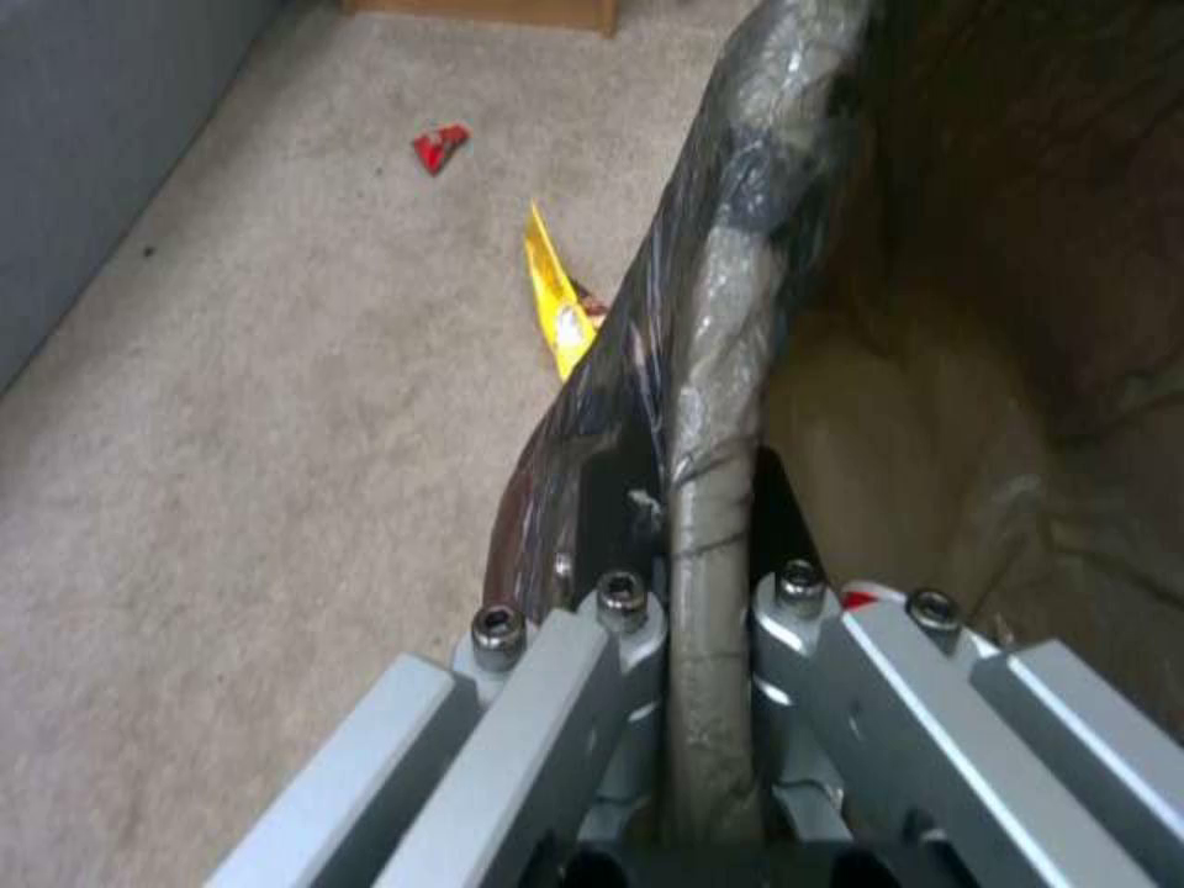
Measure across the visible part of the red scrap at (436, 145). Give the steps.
Actual size ≈ 6.7 cm
Edge pixels: (419, 162), (459, 123)
Size in the image = √((459 − 419)² + (162 − 123)²) = 56 px
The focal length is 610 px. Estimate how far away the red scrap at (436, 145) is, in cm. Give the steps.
Depth = focal length × actual size / size in the image = 610 × 6.7 / 56 = 73.0 cm
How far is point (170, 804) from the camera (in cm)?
36.5
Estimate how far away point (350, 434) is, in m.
0.503
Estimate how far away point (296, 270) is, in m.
0.603
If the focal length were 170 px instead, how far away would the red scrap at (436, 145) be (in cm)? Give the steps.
Depth = focal length × actual size / size in the image = 170 × 6.7 / 56 = 20.3 cm
